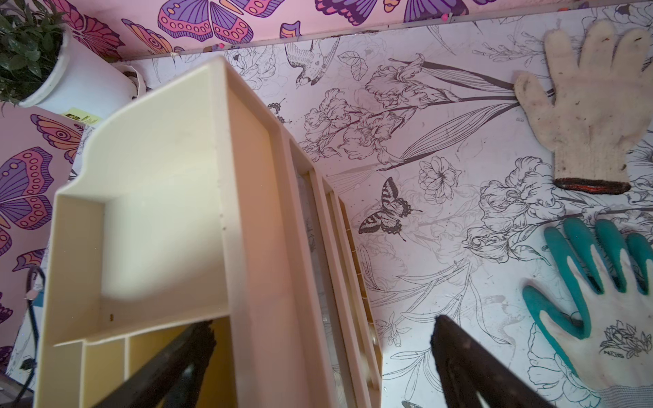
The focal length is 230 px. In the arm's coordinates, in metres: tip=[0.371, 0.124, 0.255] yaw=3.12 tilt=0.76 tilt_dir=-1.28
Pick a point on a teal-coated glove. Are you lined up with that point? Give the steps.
Teal-coated glove: at (583, 346)
Going straight down, the gripper lands at: (347, 306)
Error right in the picture ≈ 0.219 m
Error up in the picture ≈ -0.051 m
Picture right, in the arm's axes = (cos(yaw), sin(yaw)) = (cos(3.12), sin(3.12)) = (-1.000, 0.022)
Picture up, in the arm's axes = (-sin(yaw), cos(yaw)) = (-0.022, -1.000)
Move = error right × picture right + error up × picture up = 0.219 × (-1.000, 0.022) + (-0.051) × (-0.022, -1.000) = (-0.218, 0.056) m
New position = tip + move = (0.371, 0.124) + (-0.218, 0.056) = (0.153, 0.180) m
Length of the move = √((-0.218)² + 0.056²) = 0.225 m
Lined up (within 0.02 m)? 0.225 ≥ 0.02, so no
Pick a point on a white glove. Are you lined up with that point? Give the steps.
White glove: at (588, 114)
Going straight down, the gripper lands at: (347, 306)
Error right in the picture ≈ 0.279 m
Error up in the picture ≈ 0.197 m
Picture right, in the arm's axes = (cos(yaw), sin(yaw)) = (cos(3.12), sin(3.12)) = (-1.000, 0.022)
Picture up, in the arm's axes = (-sin(yaw), cos(yaw)) = (-0.022, -1.000)
Move = error right × picture right + error up × picture up = 0.279 × (-1.000, 0.022) + 0.197 × (-0.022, -1.000) = (-0.283, -0.191) m
New position = tip + move = (0.371, 0.124) + (-0.283, -0.191) = (0.088, -0.067) m
Length of the move = √((-0.283)² + (-0.191)²) = 0.341 m
Lined up (within 0.02 m)? 0.341 ≥ 0.02, so no
